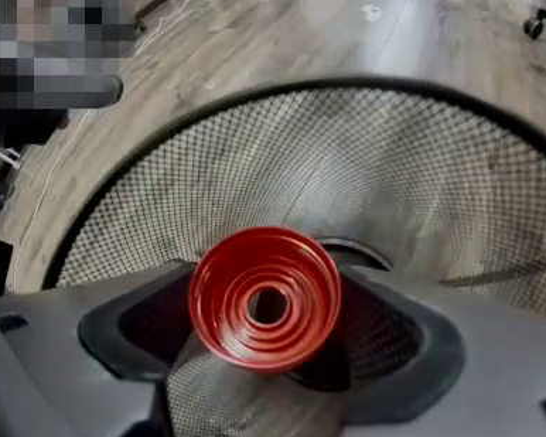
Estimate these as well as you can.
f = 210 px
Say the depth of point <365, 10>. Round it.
around 17 inches
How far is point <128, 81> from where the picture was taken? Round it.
around 30 inches
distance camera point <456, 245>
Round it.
around 10 inches
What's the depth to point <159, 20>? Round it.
around 42 inches
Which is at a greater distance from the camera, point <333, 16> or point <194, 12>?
point <194, 12>
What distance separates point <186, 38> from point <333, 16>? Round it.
around 28 inches
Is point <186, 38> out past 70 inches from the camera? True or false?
false
